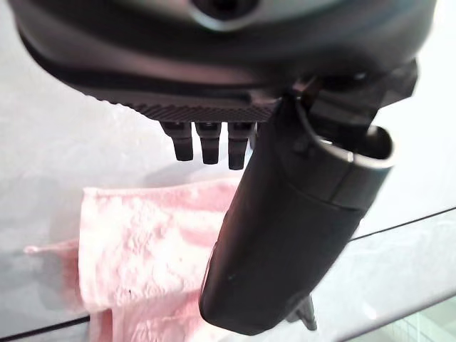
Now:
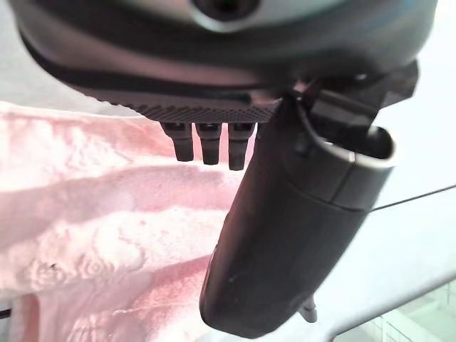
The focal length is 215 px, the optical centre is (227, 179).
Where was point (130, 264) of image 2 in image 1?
on the gripper
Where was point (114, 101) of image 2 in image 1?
on the gripper
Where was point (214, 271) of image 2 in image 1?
on the gripper
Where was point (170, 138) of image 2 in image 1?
on the gripper
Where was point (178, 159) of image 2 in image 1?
on the gripper
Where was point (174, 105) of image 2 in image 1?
on the gripper
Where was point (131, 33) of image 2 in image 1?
on the gripper
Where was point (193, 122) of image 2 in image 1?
on the gripper
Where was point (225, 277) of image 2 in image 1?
on the gripper
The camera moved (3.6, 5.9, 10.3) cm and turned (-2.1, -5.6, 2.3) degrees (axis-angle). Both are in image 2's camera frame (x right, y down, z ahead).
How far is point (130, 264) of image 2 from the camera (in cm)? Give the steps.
In image 1: it moves with the camera, so can't triangulate
Estimated depth ≈ 7.0 cm
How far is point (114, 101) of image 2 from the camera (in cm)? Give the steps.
In image 1: it moves with the camera, so can't triangulate
Estimated depth ≈ 5.3 cm
